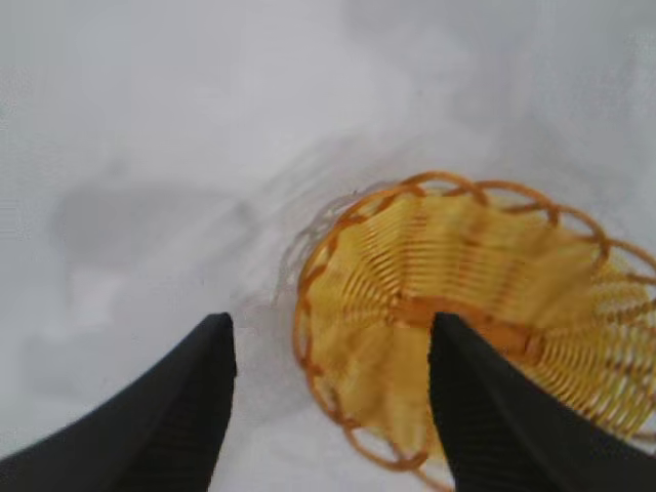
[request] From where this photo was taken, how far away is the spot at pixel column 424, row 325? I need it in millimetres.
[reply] about 244 mm
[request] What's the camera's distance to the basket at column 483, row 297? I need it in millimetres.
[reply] about 245 mm
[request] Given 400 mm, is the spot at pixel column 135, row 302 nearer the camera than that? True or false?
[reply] true
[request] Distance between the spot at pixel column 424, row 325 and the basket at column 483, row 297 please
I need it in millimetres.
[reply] about 30 mm
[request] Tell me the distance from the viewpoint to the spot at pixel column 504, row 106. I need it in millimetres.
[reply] about 266 mm
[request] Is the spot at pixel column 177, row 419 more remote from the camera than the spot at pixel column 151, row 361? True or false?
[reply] false
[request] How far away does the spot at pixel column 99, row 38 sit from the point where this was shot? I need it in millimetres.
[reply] about 241 mm
